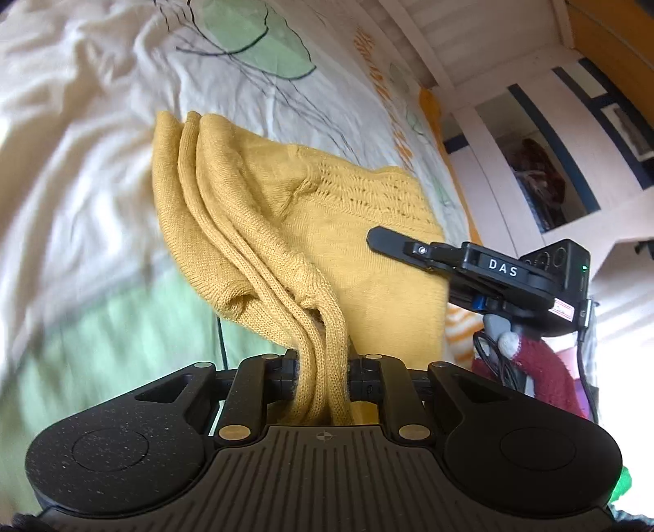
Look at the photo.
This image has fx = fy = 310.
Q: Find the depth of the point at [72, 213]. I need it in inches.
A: It's 4.3 in away.
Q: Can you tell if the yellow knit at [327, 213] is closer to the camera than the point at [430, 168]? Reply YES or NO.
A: YES
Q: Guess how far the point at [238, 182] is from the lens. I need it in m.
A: I'd say 0.158 m.
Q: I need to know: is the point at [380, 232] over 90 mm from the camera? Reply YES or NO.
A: YES
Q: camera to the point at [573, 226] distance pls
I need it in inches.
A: 30.2 in, roughly.
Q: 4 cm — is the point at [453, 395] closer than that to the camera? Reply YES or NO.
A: NO
